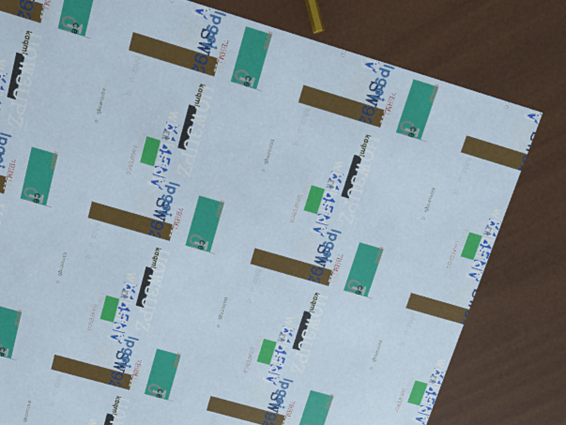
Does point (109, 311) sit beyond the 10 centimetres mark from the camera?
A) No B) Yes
B) Yes
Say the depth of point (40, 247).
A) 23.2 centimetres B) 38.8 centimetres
A) 23.2 centimetres
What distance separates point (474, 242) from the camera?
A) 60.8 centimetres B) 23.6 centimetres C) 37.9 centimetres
B) 23.6 centimetres
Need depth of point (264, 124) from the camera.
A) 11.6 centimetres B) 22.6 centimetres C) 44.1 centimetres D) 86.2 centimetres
B) 22.6 centimetres
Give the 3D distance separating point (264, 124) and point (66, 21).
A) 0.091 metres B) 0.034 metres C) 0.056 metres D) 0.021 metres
A) 0.091 metres
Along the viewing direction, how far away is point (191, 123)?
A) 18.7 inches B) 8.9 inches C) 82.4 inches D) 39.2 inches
B) 8.9 inches
